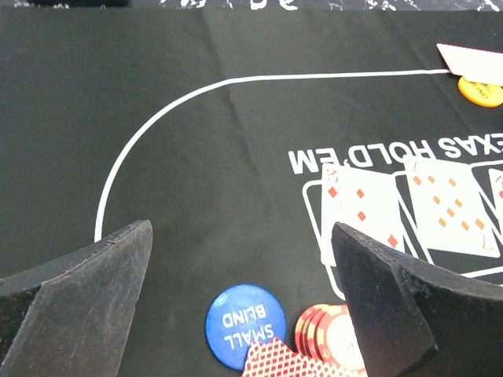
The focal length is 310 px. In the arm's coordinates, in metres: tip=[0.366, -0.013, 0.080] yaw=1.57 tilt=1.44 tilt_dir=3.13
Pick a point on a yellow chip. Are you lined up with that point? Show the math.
Yellow chip: pixel (488, 96)
Where the gripper would land if lowered vertically: (231, 271)
Offset right in the picture ≈ 0.270 m
Offset up in the picture ≈ 0.197 m
Picture right, in the arm's axes = (cos(yaw), sin(yaw)) = (cos(1.57), sin(1.57)) = (0.001, 1.000)
Picture up, in the arm's axes = (-sin(yaw), cos(yaw)) = (-1.000, 0.001)
Move = offset right × picture right + offset up × picture up = 0.270 × (0.001, 1.000) + 0.197 × (-1.000, 0.001) = (-0.197, 0.270) m
Goal = tip + move = (0.366, -0.013) + (-0.197, 0.270) = (0.169, 0.257) m
Distance to move = √((-0.197)² + 0.270²) = 0.334 m
Lined up (within 0.02 m)? 0.334 ≥ 0.02, so no
